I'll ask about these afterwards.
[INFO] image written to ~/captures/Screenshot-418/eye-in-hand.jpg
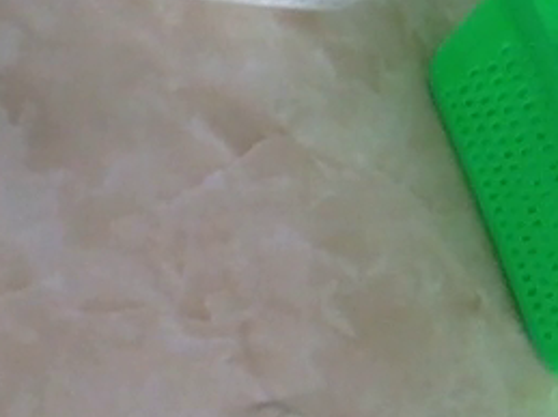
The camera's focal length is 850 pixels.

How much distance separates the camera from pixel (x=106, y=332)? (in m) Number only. 0.305
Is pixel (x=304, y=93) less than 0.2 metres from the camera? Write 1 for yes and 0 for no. 0
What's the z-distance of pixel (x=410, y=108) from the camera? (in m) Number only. 0.437
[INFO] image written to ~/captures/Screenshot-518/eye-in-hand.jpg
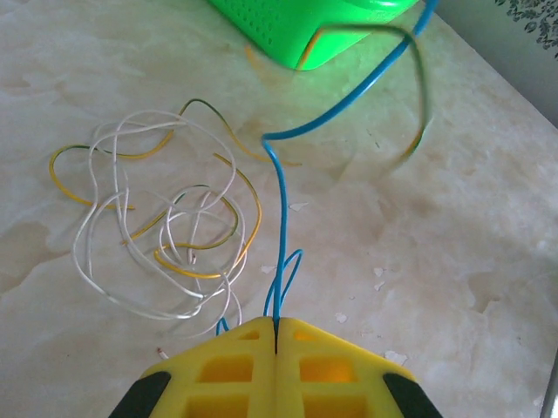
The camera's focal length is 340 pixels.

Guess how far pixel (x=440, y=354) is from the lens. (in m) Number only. 0.223
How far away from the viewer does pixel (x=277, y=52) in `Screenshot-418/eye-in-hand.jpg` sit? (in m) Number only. 0.396
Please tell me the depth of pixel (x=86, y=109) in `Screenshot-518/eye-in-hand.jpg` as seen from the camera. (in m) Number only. 0.210
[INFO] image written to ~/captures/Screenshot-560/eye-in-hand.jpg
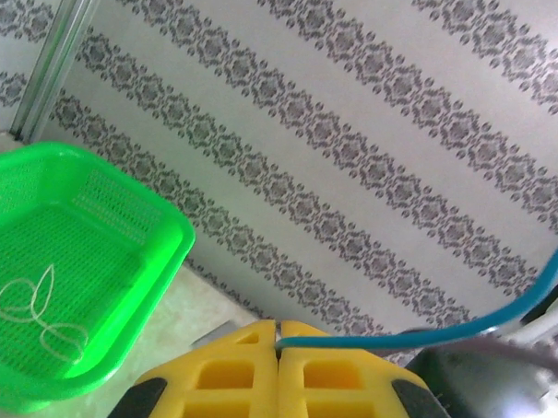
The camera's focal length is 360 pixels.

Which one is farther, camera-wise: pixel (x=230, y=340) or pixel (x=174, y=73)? pixel (x=174, y=73)
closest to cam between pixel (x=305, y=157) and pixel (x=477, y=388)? pixel (x=477, y=388)
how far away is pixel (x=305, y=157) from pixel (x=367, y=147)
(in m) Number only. 0.108
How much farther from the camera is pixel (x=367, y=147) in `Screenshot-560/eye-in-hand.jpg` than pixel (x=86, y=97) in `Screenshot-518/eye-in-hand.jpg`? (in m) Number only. 0.412
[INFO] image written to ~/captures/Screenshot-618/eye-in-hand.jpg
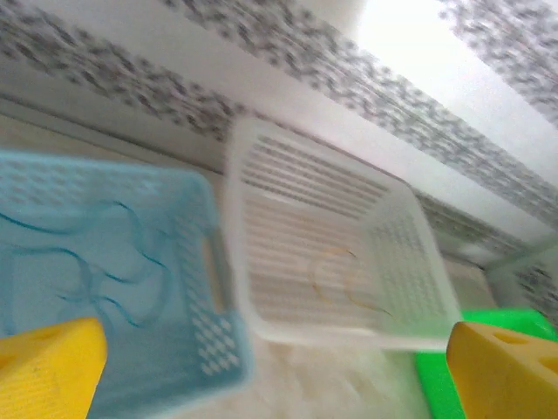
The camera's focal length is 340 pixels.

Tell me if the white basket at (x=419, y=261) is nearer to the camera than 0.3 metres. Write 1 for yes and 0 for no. 0
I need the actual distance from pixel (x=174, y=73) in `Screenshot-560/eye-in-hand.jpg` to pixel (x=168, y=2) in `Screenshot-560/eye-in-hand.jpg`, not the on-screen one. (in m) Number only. 0.115
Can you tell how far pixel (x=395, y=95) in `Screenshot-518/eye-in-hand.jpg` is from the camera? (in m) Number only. 0.351
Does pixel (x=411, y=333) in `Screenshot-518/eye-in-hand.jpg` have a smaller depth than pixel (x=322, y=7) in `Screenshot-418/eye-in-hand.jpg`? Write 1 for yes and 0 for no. 1
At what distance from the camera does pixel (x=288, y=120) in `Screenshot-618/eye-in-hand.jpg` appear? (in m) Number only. 0.451
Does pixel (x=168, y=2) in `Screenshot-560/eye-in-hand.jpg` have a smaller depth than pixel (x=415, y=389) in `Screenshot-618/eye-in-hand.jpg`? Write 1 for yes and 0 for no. 0
